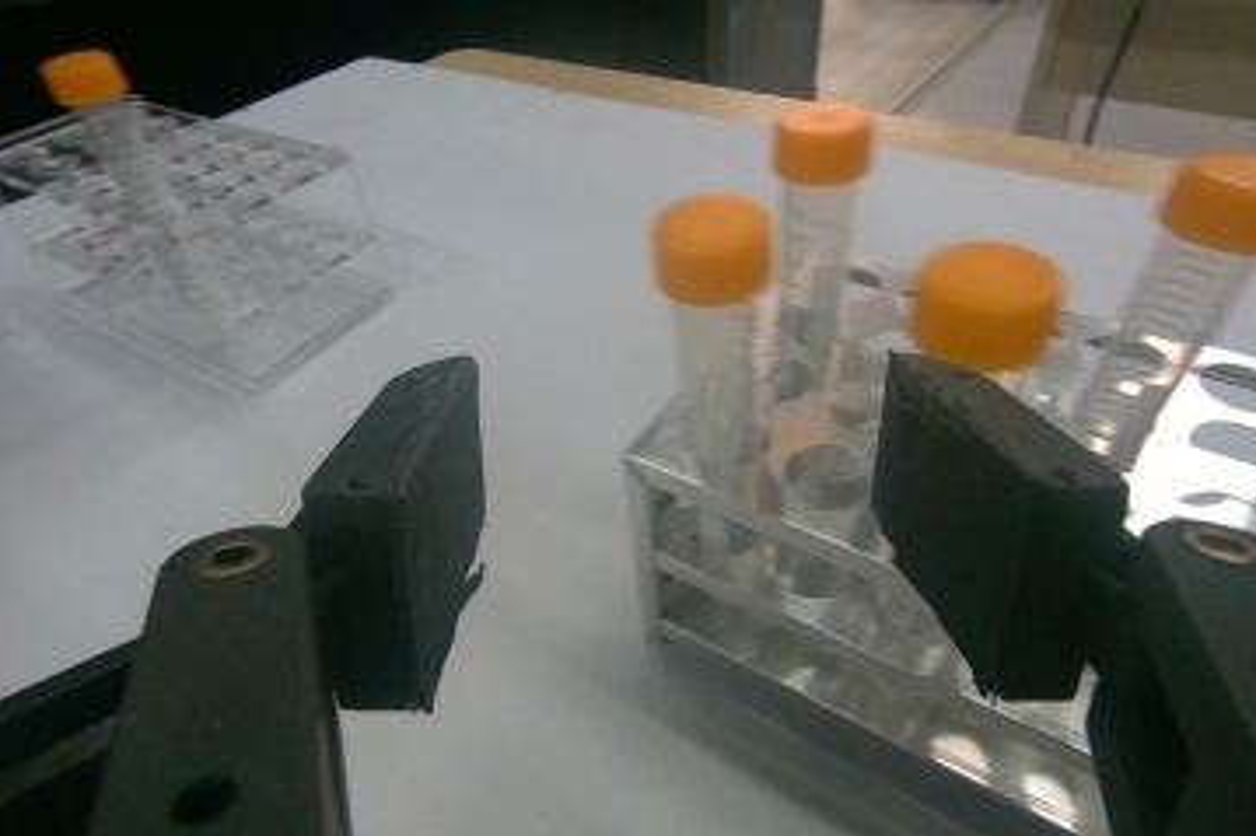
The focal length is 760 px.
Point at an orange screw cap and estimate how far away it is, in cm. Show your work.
Position in the image: (988, 288)
Edge pixels: (919, 285), (1051, 322)
Span in pixels = √((1051 - 919)² + (322 - 285)²) = 137 px
Physical span ≈ 1.9 cm
Depth = focal length × physical span / span in pixels = 760 × 1.9 / 137 = 10.5 cm
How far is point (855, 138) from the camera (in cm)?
15.7
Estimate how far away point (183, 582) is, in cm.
6.7
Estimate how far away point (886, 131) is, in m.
0.504
